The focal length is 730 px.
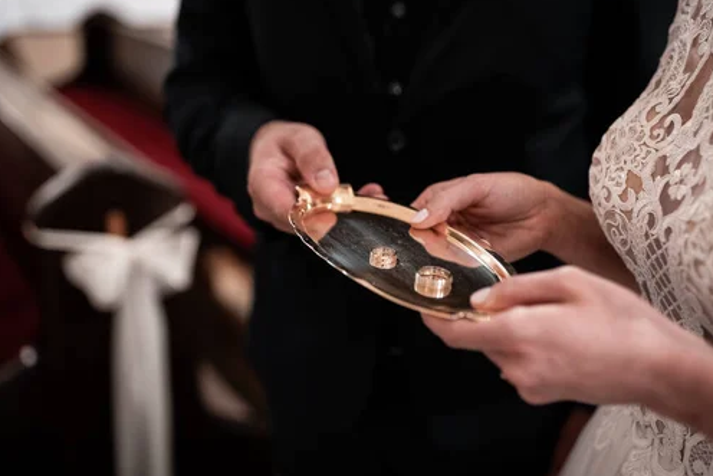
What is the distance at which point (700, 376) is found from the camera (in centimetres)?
46

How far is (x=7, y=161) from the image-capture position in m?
2.21

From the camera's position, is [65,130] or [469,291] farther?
[65,130]

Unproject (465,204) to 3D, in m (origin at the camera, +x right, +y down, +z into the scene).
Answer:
(0.10, -0.03, 0.69)

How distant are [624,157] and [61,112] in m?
1.98

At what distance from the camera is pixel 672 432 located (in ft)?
2.21

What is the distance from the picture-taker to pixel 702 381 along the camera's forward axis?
0.46 m

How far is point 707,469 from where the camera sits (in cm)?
63

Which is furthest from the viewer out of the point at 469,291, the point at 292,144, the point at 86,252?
the point at 86,252

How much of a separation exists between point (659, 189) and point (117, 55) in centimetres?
357

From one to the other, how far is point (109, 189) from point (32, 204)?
0.16m

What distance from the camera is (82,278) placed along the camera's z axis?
5.12 ft

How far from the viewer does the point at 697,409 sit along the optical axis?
476mm

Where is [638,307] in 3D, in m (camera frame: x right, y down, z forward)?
(0.19, 0.05, 0.48)

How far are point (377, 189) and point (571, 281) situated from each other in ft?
1.01

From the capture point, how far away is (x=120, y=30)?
3.65 metres

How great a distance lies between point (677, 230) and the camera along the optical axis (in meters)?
0.56

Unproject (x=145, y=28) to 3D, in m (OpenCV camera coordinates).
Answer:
(-1.09, -1.09, 3.80)

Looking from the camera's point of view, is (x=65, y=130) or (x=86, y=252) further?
(x=65, y=130)

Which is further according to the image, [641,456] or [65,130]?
[65,130]

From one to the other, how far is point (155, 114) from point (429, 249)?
294cm

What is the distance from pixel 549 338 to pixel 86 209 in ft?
4.42

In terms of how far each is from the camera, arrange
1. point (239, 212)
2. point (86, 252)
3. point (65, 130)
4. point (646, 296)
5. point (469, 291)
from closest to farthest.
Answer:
1. point (469, 291)
2. point (646, 296)
3. point (239, 212)
4. point (86, 252)
5. point (65, 130)
